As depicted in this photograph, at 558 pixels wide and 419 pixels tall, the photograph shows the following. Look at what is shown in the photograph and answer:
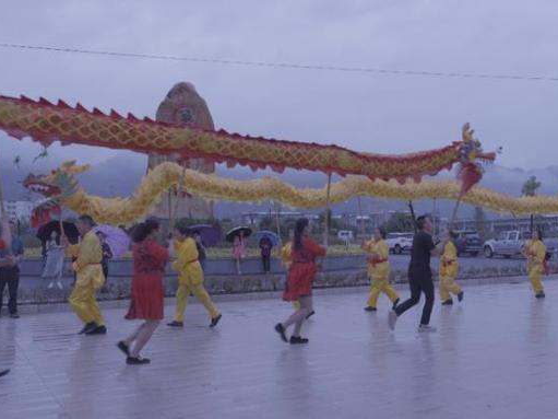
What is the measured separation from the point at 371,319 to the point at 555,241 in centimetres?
2507

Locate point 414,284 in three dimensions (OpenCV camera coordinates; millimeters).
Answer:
(1785, 993, 9351)

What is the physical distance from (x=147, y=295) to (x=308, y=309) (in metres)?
2.05

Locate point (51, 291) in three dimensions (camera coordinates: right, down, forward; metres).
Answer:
(-4.27, 1.54, 13.60)

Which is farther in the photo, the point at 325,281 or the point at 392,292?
the point at 325,281

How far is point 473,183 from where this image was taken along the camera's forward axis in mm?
11386

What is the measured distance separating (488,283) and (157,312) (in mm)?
12841

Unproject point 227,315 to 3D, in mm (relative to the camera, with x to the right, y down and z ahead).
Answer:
(-851, 1761, 11910)

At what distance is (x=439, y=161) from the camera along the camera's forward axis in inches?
456

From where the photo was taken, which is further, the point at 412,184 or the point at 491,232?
the point at 491,232

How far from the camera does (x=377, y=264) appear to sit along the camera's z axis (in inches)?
464

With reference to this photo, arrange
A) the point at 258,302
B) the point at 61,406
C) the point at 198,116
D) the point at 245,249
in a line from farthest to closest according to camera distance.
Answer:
the point at 198,116 > the point at 245,249 > the point at 258,302 > the point at 61,406

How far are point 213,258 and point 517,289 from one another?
28.5ft

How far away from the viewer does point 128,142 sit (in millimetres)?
8860

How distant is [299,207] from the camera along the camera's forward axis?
702 inches

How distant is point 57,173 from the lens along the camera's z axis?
38.9 feet

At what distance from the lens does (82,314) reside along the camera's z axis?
9.68 m

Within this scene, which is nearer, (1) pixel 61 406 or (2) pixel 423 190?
(1) pixel 61 406

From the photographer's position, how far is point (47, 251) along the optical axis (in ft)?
67.6

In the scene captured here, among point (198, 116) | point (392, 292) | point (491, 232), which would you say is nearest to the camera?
point (392, 292)

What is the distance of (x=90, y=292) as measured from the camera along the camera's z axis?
32.0ft

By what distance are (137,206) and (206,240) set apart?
9.59m

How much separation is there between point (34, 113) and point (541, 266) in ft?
34.2
